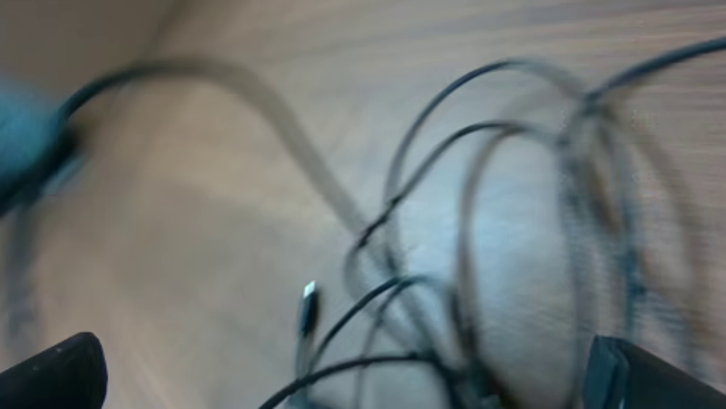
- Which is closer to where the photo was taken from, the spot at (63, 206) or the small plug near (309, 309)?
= small plug near (309, 309)
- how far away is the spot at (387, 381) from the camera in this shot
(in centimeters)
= 24.1
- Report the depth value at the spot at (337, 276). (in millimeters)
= 292
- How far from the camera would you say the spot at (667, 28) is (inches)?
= 8.7
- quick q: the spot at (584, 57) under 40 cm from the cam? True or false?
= True.
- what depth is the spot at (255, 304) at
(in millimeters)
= 330
